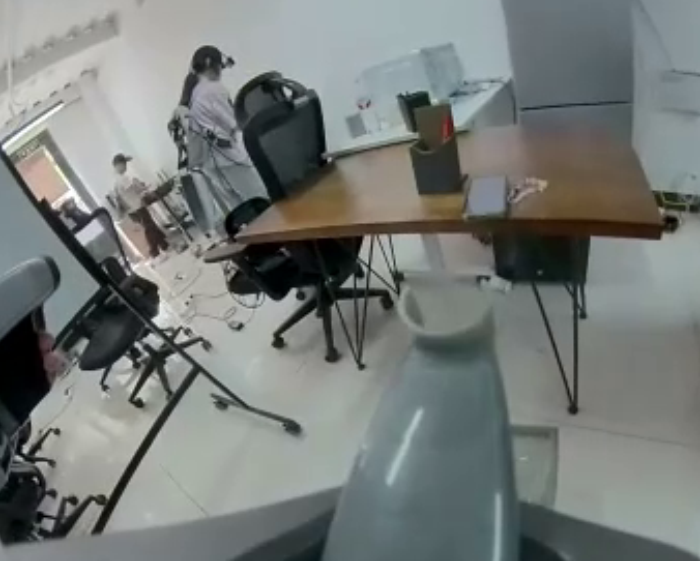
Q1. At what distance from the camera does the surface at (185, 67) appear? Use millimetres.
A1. 2686 millimetres

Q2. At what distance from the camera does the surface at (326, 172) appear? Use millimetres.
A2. 1095 millimetres

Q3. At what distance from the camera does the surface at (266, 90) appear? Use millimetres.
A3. 1025 millimetres

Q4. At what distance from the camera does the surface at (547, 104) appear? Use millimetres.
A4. 1136 millimetres

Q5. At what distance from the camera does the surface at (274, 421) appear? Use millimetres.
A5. 1286 millimetres

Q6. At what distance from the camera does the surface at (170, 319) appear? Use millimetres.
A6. 2454 millimetres

